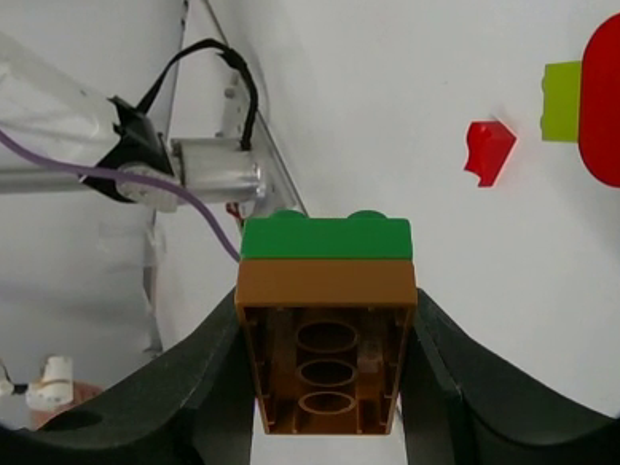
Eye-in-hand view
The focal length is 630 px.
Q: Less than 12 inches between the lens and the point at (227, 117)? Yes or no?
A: no
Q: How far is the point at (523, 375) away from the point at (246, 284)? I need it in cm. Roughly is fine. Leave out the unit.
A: 5
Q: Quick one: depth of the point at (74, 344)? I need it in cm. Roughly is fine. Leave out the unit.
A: 133
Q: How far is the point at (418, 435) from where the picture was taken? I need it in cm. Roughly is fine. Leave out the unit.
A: 11
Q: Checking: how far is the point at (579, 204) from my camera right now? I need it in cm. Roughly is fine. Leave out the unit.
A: 28
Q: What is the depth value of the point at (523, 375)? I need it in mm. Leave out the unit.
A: 92
